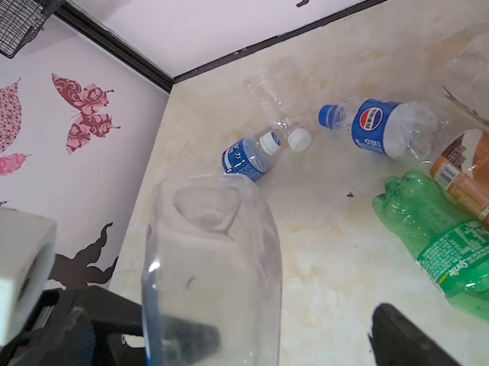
<question>Is a small rightward camera yaw a good way to centre the Pepsi bottle @ (377, 129)?</question>
<answer>yes</answer>
<question>If you stood in front of the camera facing into its lens, which hand would be on the side of the green Sprite bottle @ (460, 250): right or left?</question>
<answer>left</answer>
<question>Would the camera flash's light be stronger by the time it reached the green Sprite bottle @ (460, 250) than at the small blue-labelled bottle @ (245, 159)?</question>
<answer>yes</answer>
<question>If the gripper always grabs whichever remaining object is closest to the camera, would it grab the green Sprite bottle @ (460, 250) earlier than the small blue-labelled bottle @ (245, 159)?</question>
<answer>yes</answer>
<question>If this image were projected onto a thin translucent screen, which side of the small blue-labelled bottle @ (245, 159) would the Pepsi bottle @ (377, 129) seem to be on, left or right, to someone standing beside the projector?</question>
<answer>right</answer>
<question>If this photo were flipped upside down, would the green Sprite bottle @ (460, 250) appear below the Pepsi bottle @ (377, 129)?</question>
<answer>no</answer>
